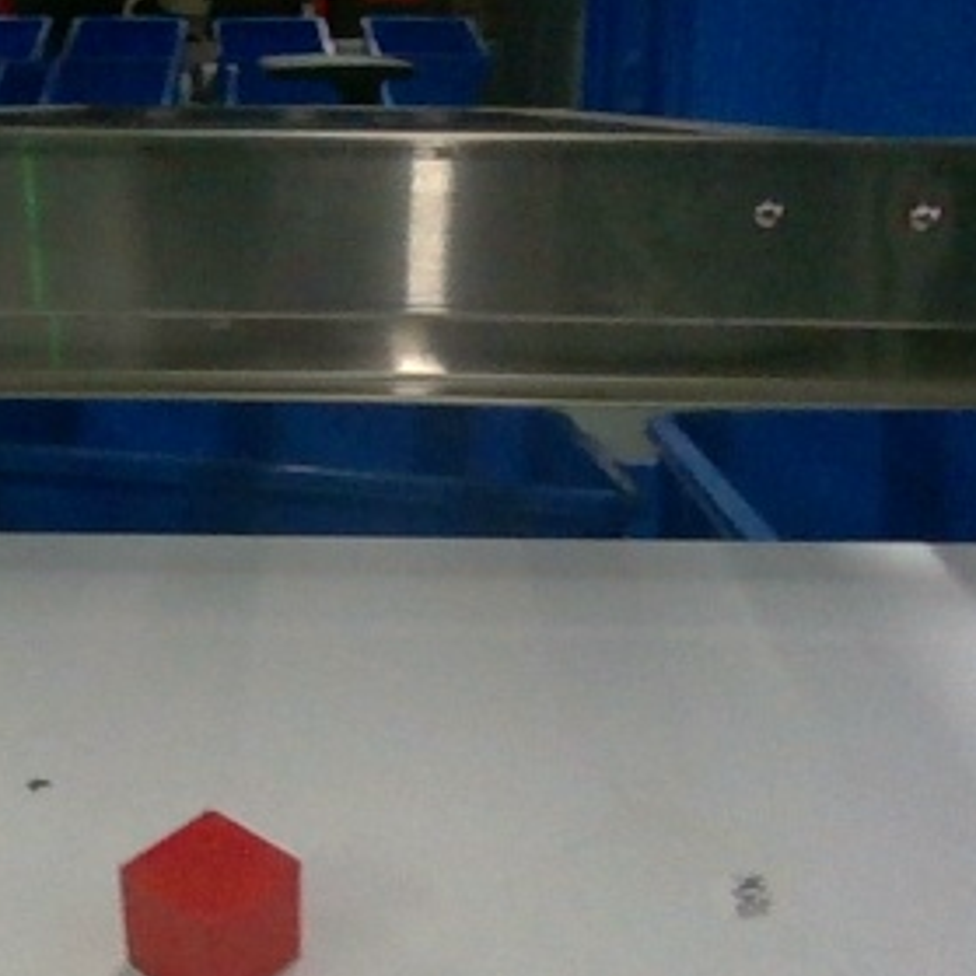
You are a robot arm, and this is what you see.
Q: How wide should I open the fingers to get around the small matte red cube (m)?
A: 0.050 m.
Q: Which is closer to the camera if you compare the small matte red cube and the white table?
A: The small matte red cube.
